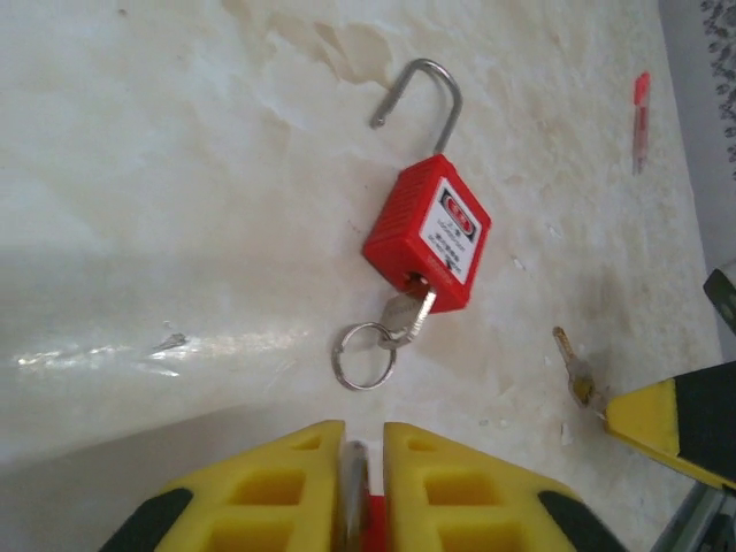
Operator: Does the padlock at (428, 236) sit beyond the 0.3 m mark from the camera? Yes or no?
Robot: No
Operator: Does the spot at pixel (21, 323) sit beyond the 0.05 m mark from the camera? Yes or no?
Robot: Yes
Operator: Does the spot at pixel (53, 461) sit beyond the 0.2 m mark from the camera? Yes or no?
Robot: No
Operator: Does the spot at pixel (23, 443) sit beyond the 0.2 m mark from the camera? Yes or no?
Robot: No
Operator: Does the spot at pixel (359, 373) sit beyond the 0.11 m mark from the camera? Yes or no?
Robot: Yes
